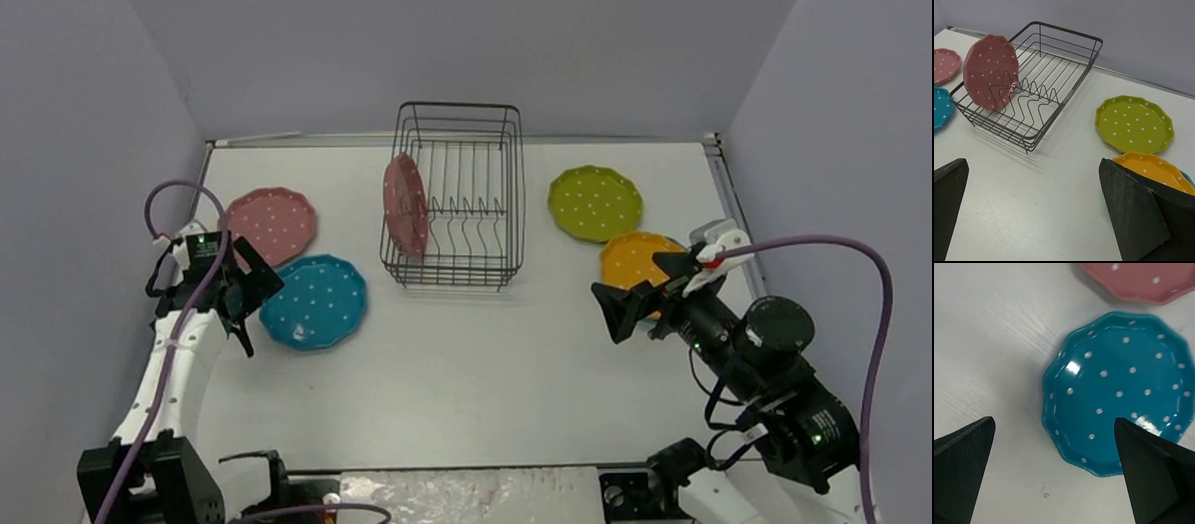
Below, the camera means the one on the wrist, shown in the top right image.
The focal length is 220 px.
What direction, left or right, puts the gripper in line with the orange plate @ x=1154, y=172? right
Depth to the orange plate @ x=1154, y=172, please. approx. 46.9 cm
